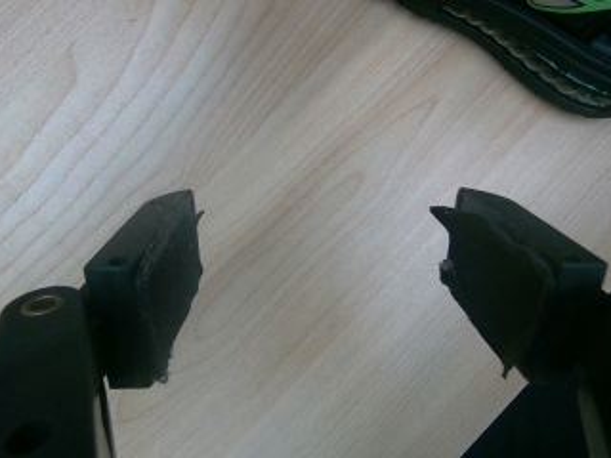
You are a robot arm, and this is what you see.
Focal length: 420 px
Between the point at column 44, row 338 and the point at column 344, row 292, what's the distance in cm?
14.0 cm
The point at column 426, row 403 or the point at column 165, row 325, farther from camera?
The point at column 426, row 403
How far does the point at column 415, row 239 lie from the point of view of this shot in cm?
19.2 cm
